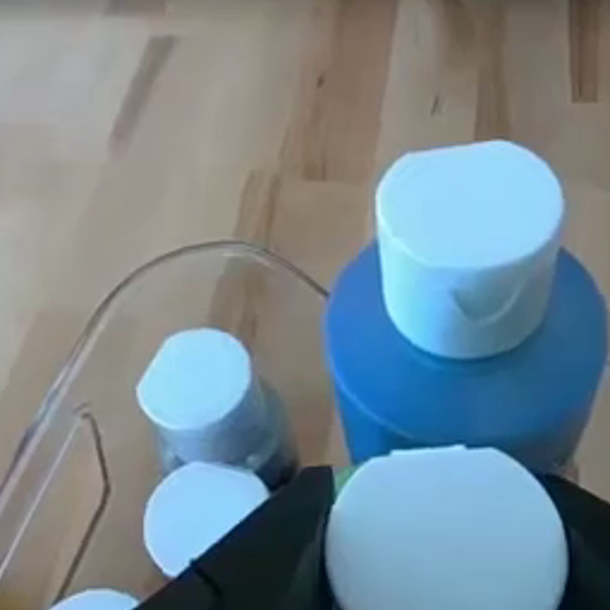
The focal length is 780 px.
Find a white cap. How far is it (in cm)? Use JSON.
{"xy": [467, 197], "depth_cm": 11.2}
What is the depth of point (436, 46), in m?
0.389
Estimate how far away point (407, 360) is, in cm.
12.3
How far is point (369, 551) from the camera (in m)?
0.087
